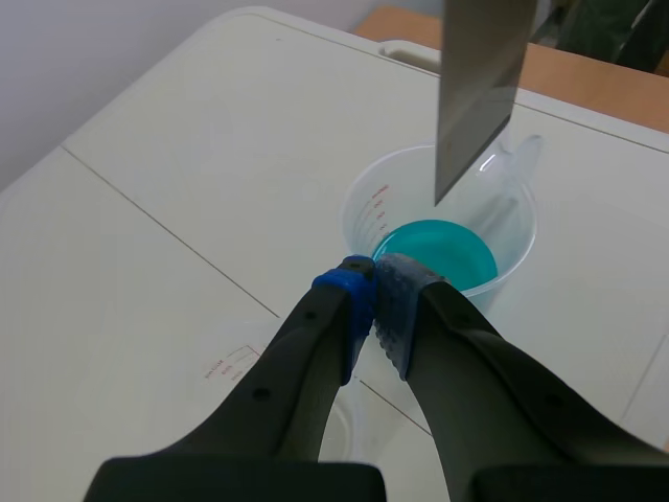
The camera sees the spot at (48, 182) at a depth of 0.41 m.
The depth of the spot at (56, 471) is 0.27 m.
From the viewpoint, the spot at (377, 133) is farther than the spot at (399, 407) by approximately 0.11 m.
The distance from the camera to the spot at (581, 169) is 0.30 m.
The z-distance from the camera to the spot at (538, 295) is 0.26 m.
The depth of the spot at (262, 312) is 0.30 m.
